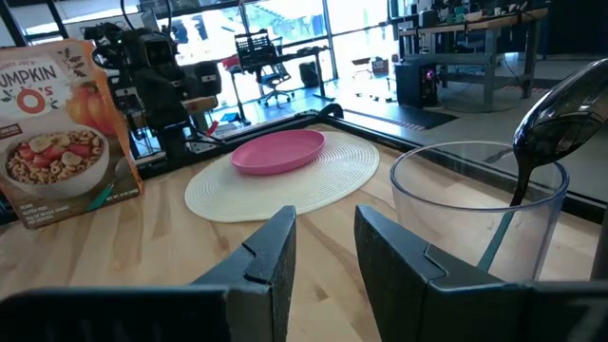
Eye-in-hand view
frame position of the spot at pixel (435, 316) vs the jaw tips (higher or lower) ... lower
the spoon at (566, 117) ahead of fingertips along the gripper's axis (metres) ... 0.073
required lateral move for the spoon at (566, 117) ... right
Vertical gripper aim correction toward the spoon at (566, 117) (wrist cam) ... up
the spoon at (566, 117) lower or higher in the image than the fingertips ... higher
